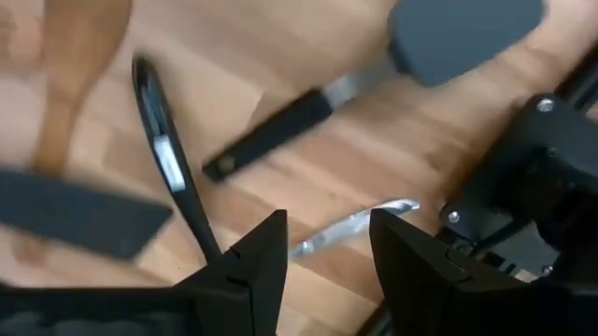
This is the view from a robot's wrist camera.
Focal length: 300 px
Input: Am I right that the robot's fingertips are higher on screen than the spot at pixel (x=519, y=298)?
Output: Yes.
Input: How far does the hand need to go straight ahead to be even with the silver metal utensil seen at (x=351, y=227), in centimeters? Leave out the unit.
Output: 14.2
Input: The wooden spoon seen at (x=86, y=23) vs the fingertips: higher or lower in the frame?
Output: Higher.
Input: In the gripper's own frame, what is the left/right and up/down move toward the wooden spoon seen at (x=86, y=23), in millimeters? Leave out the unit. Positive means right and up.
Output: [-179, 80]
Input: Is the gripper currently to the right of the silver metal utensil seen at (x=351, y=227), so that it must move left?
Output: No.
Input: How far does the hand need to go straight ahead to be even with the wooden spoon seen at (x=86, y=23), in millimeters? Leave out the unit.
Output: 159
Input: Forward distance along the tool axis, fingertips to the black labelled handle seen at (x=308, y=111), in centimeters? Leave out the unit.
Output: 14.5
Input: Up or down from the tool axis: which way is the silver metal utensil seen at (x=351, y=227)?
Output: down
